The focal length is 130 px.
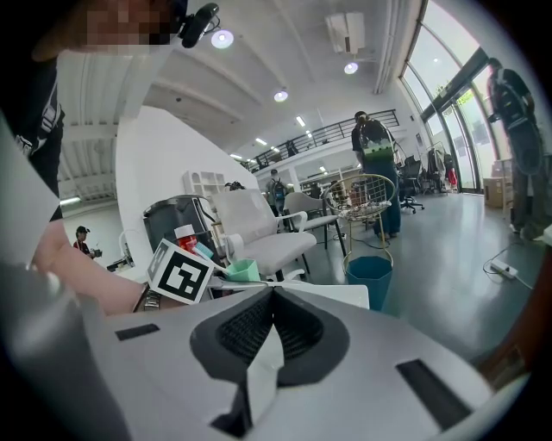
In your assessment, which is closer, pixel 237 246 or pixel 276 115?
pixel 237 246

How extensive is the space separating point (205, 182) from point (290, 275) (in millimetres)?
2666

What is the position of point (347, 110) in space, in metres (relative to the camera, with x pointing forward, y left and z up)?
(4.290, -3.163, 4.940)

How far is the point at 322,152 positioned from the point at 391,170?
15.351ft

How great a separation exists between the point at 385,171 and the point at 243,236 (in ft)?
5.165

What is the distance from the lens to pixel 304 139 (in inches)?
216.21

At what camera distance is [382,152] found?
3.337 ft

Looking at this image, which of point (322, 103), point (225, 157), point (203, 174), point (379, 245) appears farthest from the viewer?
point (322, 103)

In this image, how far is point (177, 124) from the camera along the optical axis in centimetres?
219.1

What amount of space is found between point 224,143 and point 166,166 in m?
4.875

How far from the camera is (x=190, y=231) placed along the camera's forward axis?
364 millimetres

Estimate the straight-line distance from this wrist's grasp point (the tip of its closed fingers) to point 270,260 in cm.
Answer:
53.1

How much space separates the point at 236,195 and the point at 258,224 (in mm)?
285

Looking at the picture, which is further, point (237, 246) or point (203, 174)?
point (203, 174)

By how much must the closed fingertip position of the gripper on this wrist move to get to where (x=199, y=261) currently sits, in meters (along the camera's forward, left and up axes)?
(0.056, 0.099, -0.002)

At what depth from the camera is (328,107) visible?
15.113 feet

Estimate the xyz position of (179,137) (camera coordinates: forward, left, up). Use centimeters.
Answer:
(226.2, 218.5, 193.3)

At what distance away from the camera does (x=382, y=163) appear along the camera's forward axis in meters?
1.103

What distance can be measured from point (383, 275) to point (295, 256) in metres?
0.494

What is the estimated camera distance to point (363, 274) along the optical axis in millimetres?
622

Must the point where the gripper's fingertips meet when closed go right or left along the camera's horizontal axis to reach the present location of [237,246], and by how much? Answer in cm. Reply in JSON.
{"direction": "left", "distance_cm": 17.8}

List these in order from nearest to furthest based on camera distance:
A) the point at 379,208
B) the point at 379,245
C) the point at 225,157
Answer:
the point at 379,208 → the point at 379,245 → the point at 225,157

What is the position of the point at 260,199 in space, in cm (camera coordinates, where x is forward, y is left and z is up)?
(111.6, 13.6, 19.6)

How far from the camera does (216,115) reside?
4.620 m

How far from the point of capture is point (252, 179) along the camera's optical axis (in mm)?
4597

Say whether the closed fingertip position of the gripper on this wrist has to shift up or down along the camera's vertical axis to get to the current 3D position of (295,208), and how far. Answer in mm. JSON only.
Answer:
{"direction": "up", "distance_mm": 202}
